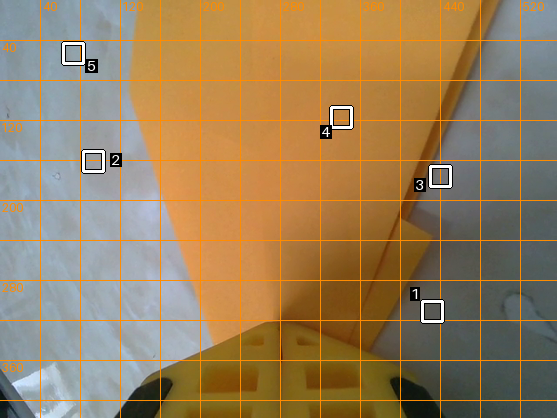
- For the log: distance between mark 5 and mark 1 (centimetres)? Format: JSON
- {"result_cm": 15.4}
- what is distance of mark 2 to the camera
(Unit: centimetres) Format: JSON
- {"result_cm": 13.7}
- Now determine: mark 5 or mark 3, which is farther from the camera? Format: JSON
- {"result": "mark 5"}
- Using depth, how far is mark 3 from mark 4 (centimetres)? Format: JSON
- {"result_cm": 2.2}
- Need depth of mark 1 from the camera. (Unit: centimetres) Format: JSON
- {"result_cm": 7.1}
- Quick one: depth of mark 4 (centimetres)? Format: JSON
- {"result_cm": 6.9}
